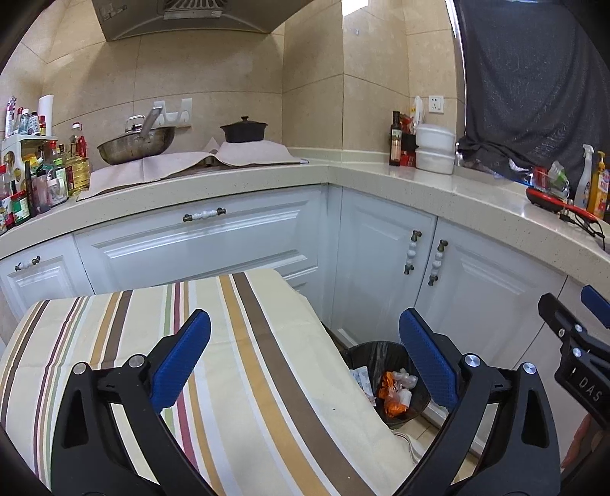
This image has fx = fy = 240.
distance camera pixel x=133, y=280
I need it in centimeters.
Roughly 53.8 cm.
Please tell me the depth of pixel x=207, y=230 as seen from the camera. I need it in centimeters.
It's 62.6 cm away.
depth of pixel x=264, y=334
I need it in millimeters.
It's about 373 mm away.
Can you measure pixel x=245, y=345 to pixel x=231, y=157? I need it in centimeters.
I get 59.0 cm.
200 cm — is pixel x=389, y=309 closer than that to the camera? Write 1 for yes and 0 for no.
1
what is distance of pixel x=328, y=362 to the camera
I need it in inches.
Looks like 12.6 in.
